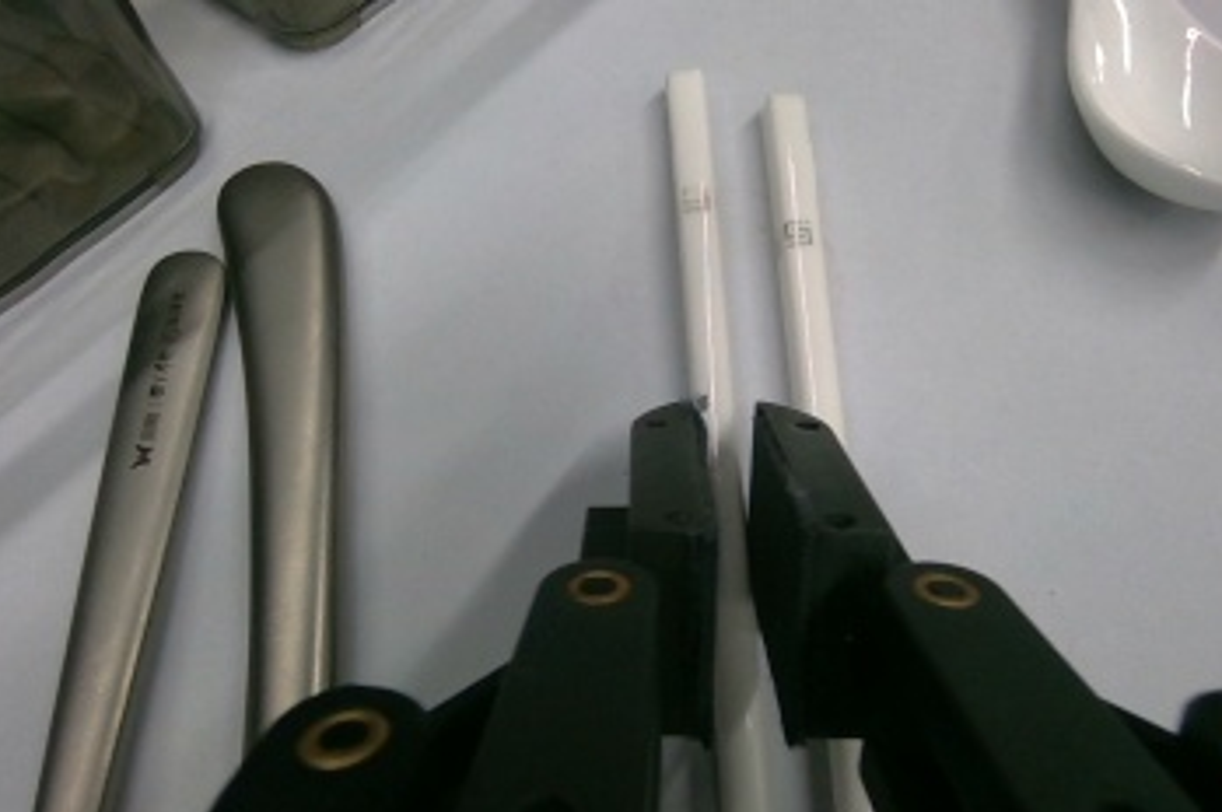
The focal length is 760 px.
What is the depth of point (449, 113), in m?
0.142
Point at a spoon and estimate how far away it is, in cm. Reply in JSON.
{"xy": [1202, 127], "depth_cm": 14.7}
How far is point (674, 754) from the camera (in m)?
0.084
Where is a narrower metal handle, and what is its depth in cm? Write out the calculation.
Pixel: (166, 376)
Endpoints: (90, 540), (162, 556)
Span in pixels = √((162 − 90)² + (556 − 540)²) = 74 px
True span ≈ 1.0 cm
Depth = focal length × true span ÷ span in pixels = 760 × 1.0 ÷ 74 = 10.3 cm
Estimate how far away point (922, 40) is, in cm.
15.7
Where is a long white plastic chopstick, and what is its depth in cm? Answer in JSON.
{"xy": [737, 638], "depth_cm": 9.0}
